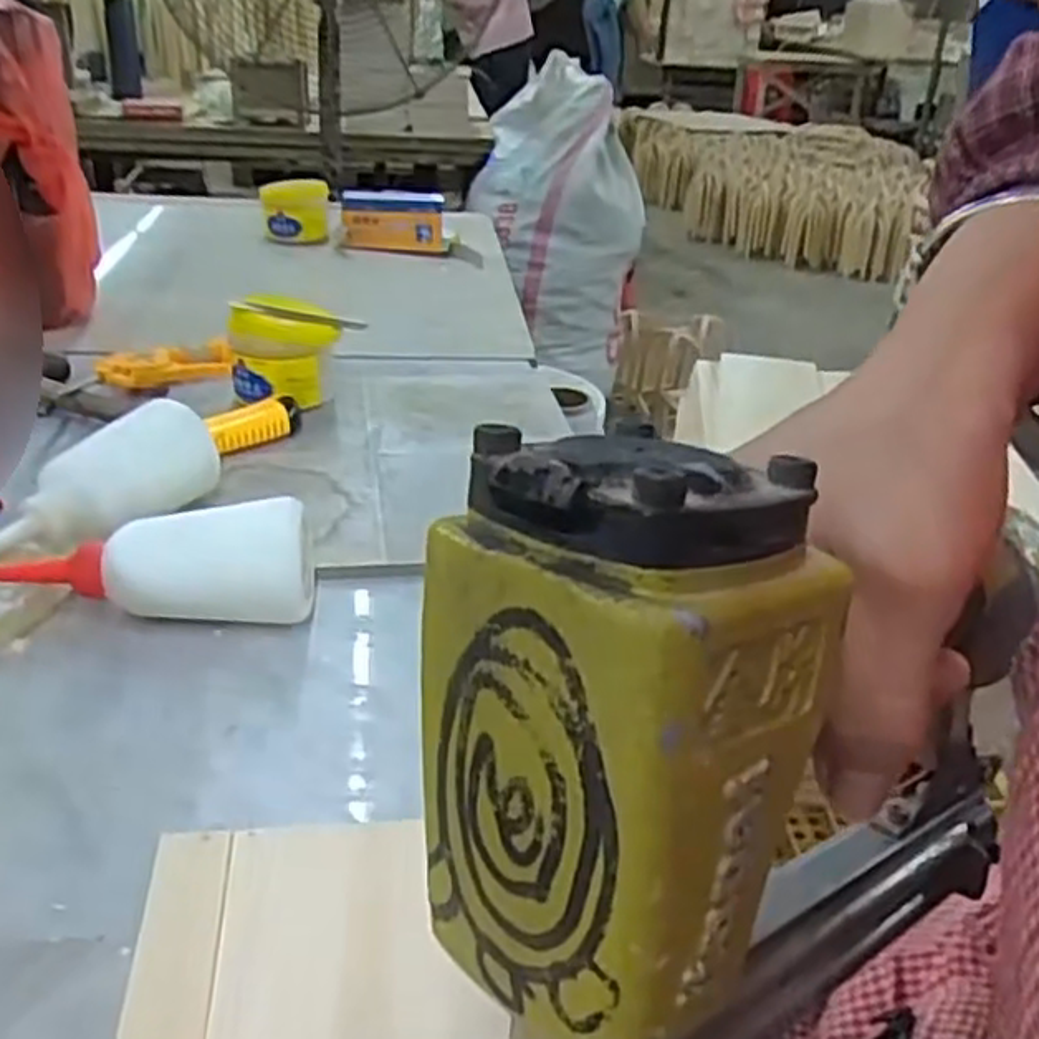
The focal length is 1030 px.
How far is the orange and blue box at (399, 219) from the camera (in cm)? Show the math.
Endpoints: (341, 219), (443, 224)
Real size ≈ 12.1 cm
Size in pixels = √((443 − 341)² + (224 − 219)²) = 102 px
Depth = focal length × real size / size in pixels = 1030 × 12.1 / 102 = 122.2 cm
